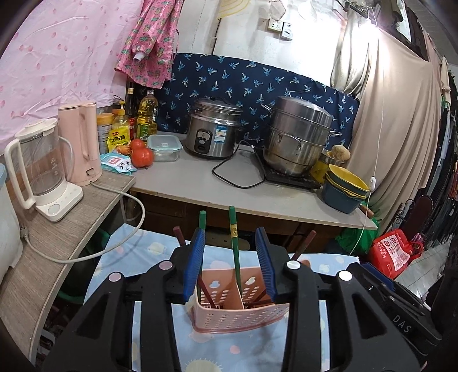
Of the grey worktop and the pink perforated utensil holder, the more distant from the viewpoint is the grey worktop.
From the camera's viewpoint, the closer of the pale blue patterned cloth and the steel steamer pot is the pale blue patterned cloth.
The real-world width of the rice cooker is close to 23.5 cm.
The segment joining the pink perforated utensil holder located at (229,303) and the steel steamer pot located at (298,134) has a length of 62.7 cm.
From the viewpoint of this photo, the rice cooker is 72.4 cm away.
